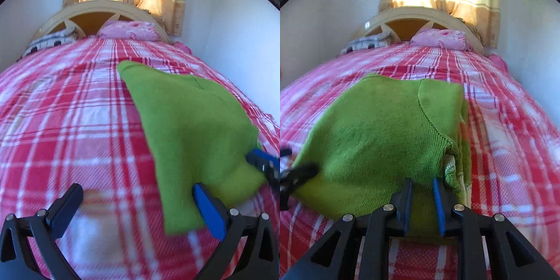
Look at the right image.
Is the pink pillow located at x=439, y=39 less than 50 centimeters from the camera? Answer in JSON.
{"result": false}

Is the patterned pillow located at x=368, y=42 less than 200 centimeters from the camera? Answer in JSON.
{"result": true}

Is the spot at pixel x=382, y=36 less than 200 centimeters from the camera? Answer in JSON.
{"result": true}

Is the spot at pixel x=321, y=96 less than 10 centimeters from the camera? Answer in JSON.
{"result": false}

Is the spot at pixel x=363, y=218 less than 4 centimeters from the camera? Answer in JSON.
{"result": false}

